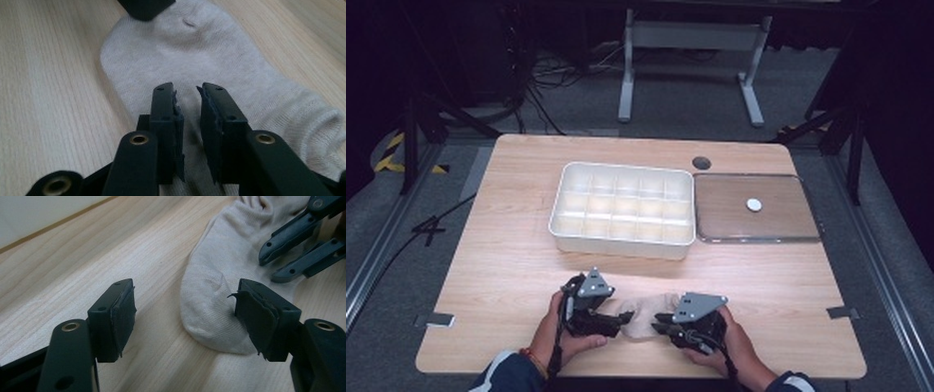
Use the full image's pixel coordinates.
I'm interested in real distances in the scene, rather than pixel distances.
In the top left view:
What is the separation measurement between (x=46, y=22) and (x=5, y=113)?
0.208 feet

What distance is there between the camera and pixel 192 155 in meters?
0.091

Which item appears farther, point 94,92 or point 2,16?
point 2,16

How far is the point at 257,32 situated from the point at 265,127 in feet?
0.242

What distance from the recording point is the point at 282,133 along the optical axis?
0.305 feet

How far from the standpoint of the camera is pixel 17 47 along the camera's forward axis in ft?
0.438

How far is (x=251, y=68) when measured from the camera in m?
0.109

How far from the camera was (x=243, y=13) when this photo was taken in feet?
0.497

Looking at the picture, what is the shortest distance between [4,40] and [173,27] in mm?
105

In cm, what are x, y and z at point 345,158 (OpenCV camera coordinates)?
(8.0, 2.8, 10.9)

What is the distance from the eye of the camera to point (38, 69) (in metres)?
0.127

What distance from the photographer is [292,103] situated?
0.319 ft

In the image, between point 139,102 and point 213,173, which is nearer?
point 213,173

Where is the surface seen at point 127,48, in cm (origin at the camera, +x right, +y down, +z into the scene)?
(-2.3, -2.5, 11.5)

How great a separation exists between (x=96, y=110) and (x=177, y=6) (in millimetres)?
68

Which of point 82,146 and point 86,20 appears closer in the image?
point 82,146

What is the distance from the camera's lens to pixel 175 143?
0.071m
